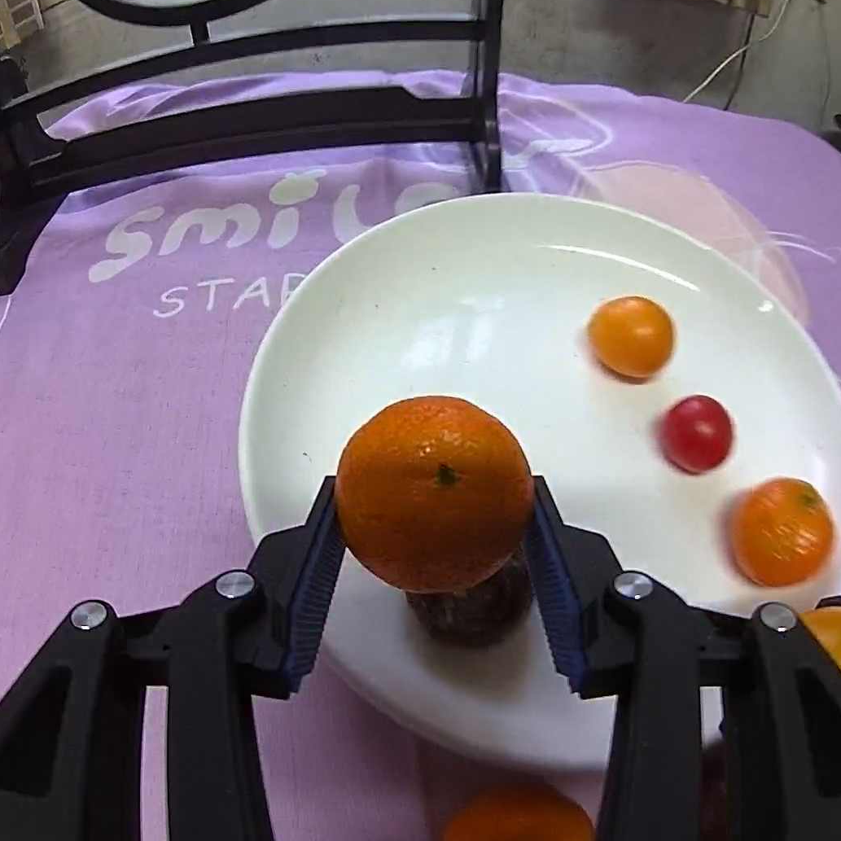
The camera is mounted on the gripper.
Query: To make the small red tomato at pixel (694, 435)'s bounding box enclose the orange at pixel (432, 479) as well, do you extend it on the right or left side?
a: left
b: right
Result: a
Query: If the small red tomato at pixel (694, 435) were nudged slightly rightward in the image, would it get farther sideways from the orange at pixel (432, 479)?
a: yes
b: no
Result: a
Query: Would the lens need a longer focus distance for the orange at pixel (432, 479) than for the small red tomato at pixel (694, 435)?
a: no
b: yes
Result: a
Query: A laser rangefinder at the camera fires one pulse that strikes both the small red tomato at pixel (694, 435) and the orange at pixel (432, 479). Does the reflection off the small red tomato at pixel (694, 435) come back later?
a: no
b: yes
Result: b
